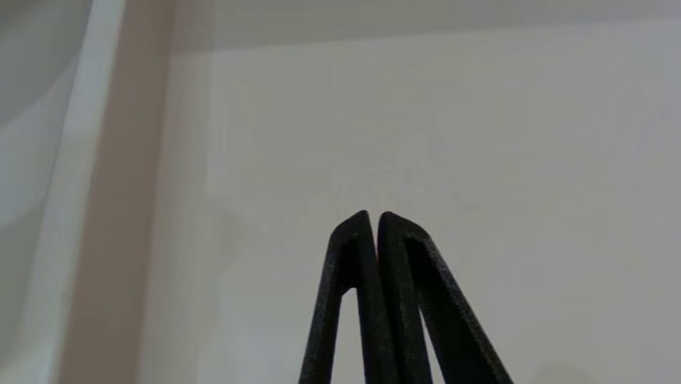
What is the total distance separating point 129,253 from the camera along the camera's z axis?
0.845 feet

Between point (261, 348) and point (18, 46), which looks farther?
point (18, 46)

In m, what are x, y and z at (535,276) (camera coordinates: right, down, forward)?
(0.081, 0.035, 0.265)

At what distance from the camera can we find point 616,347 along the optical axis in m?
0.243

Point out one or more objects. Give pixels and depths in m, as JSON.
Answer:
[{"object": "counter", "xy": [541, 146], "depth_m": 0.309}]

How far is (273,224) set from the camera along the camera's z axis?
0.291m

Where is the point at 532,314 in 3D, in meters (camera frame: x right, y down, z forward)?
(0.077, 0.049, 0.254)

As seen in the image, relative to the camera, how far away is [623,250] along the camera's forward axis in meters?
0.270

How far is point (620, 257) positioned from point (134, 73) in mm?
229

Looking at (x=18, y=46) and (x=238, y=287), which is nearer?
(x=238, y=287)

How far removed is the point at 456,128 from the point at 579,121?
0.060m

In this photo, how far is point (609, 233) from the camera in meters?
0.277

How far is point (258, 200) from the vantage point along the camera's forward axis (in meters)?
0.299

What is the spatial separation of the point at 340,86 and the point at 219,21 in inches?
3.58

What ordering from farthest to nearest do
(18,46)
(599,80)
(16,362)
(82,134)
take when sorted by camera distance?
(18,46), (599,80), (82,134), (16,362)

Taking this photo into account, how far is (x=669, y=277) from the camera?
26.1cm

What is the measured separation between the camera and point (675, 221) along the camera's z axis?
0.278 metres

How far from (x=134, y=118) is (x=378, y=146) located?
0.374 ft
